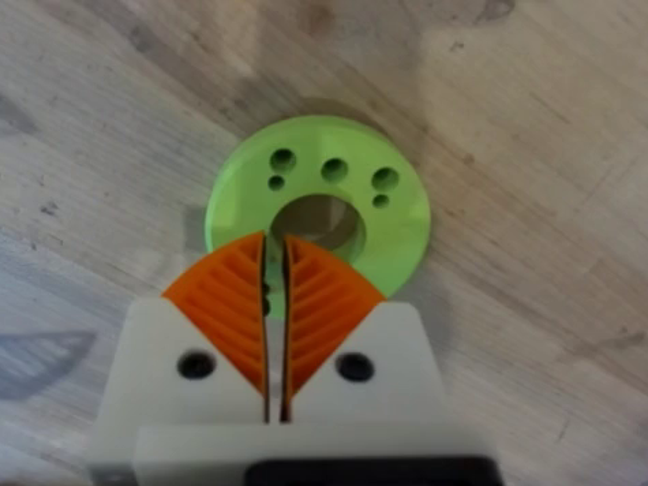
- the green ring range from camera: 18.4 cm
